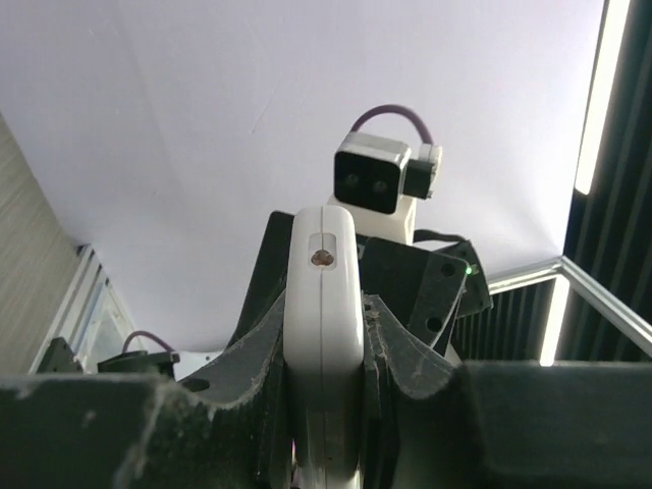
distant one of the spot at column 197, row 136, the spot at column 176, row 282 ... The spot at column 176, row 282
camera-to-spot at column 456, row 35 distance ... 69.0cm
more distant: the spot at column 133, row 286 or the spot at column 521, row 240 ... The spot at column 521, row 240
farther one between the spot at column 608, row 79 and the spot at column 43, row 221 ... The spot at column 608, row 79
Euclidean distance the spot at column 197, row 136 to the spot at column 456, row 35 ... 44.0cm
